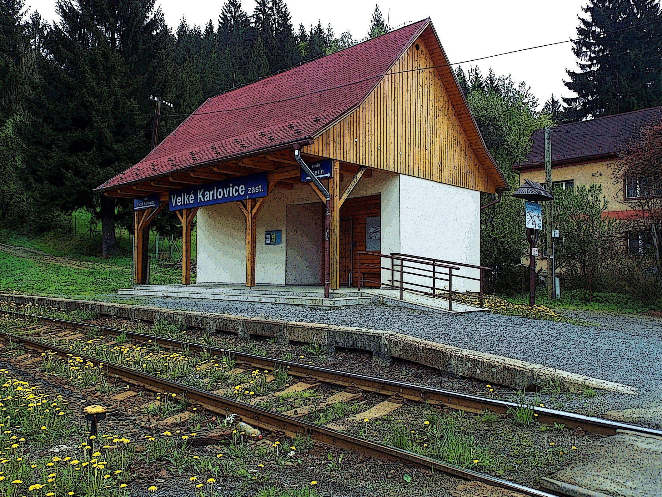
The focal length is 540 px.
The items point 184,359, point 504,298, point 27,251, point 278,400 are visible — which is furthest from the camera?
point 27,251

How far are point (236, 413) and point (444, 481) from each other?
236cm

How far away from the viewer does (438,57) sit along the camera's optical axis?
16.5m

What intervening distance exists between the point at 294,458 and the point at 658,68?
153ft

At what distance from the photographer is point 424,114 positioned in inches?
639

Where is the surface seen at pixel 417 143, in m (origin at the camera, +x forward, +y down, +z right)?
(15.81, -3.05, 2.51)

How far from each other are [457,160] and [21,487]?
616 inches

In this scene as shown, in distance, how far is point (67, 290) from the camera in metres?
20.2

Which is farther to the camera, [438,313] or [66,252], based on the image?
[66,252]

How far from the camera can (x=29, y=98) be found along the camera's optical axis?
28.3 m

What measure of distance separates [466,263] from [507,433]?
540 inches

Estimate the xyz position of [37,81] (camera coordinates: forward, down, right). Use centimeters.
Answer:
(2878, -882, -1556)

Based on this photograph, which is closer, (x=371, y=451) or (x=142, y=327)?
(x=371, y=451)

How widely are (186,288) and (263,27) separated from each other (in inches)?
1832

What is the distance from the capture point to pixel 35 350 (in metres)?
9.13

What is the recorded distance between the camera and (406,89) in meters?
15.5

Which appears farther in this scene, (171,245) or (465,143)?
(171,245)

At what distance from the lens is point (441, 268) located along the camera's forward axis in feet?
53.7

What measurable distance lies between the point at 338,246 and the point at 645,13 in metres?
42.8

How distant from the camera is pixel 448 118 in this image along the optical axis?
17194 mm

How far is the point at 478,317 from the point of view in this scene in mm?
11161

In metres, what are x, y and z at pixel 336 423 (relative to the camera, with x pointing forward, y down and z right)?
(5.01, 1.61, 0.05)

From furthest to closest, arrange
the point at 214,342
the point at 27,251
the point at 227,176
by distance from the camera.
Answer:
the point at 27,251 → the point at 227,176 → the point at 214,342
